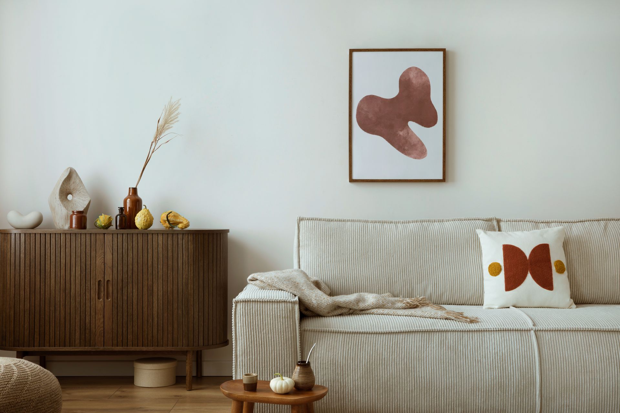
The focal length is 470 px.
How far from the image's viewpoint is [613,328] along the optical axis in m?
1.79

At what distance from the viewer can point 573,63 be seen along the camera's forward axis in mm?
2740

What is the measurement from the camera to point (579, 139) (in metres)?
2.73

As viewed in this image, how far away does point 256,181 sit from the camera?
2760 millimetres

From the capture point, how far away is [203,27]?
277 centimetres

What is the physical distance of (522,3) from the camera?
2760mm

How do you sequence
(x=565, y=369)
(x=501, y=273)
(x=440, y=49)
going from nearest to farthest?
(x=565, y=369), (x=501, y=273), (x=440, y=49)

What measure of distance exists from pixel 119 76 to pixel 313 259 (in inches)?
62.5

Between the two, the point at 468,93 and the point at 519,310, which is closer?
the point at 519,310

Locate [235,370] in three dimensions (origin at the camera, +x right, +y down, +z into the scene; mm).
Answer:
(-276, 610, 1760)

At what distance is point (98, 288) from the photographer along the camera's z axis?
7.81 ft

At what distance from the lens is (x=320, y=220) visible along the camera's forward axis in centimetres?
243

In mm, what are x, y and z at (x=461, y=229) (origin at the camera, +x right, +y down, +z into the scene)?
(761, 114, 2377)

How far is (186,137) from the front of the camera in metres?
2.76

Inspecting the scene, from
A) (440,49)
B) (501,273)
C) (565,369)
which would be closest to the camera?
(565,369)

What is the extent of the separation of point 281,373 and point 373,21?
2.04 m

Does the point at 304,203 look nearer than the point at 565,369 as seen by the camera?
No

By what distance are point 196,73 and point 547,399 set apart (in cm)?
237

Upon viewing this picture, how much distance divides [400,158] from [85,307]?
186 cm

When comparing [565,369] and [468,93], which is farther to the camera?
[468,93]

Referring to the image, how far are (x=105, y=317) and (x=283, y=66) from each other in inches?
65.7

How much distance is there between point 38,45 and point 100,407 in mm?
2051

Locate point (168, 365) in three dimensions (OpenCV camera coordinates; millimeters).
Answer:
(-746, 837, 2502)
